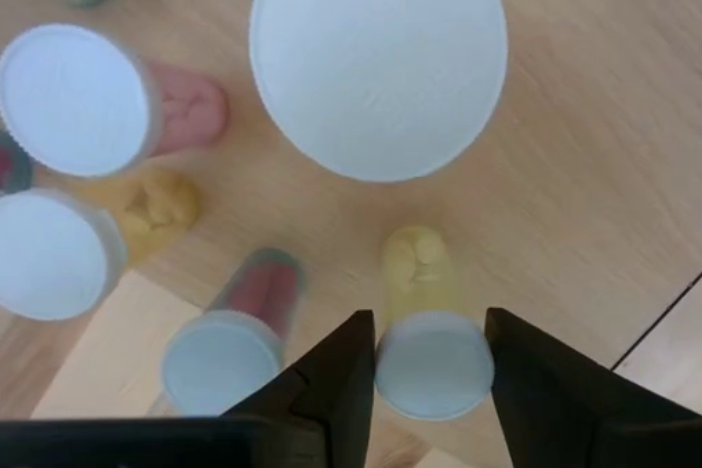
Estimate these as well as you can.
If you crop this photo a little at a time from the bottom edge, which of the small yellowish bottle near (417,269) or the large white cap near (377,76) gets cut off first?
the small yellowish bottle
If both were the same real size, which would look smaller in the photo: the small yellowish bottle near (417,269) or the large white cap near (377,76)?
the small yellowish bottle
